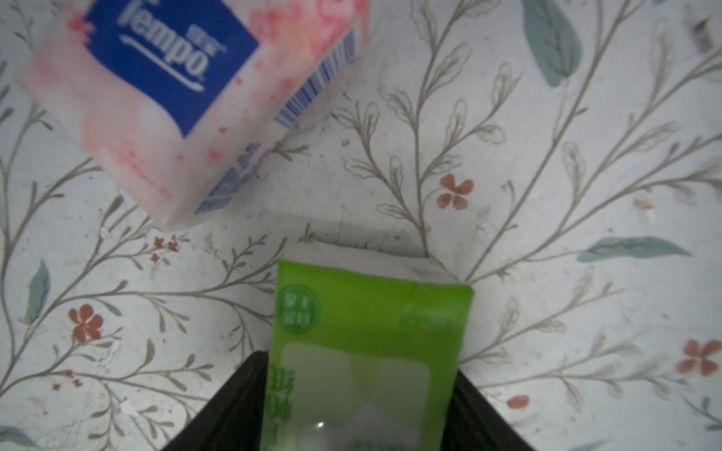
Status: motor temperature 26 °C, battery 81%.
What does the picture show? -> A green and white package by the dark gripper and a pink and white Tempo packet with a blue label sit on a pale surface patterned with leafy branches and small red flowers.
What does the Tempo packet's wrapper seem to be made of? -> It looks like thin plastic film.
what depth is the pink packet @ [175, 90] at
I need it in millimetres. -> around 62 millimetres
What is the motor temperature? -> The motor temperature is 26 °C.
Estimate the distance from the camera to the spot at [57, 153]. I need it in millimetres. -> around 99 millimetres
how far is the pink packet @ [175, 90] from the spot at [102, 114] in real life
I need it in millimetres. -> around 20 millimetres
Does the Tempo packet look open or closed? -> It looks closed from what can be seen.
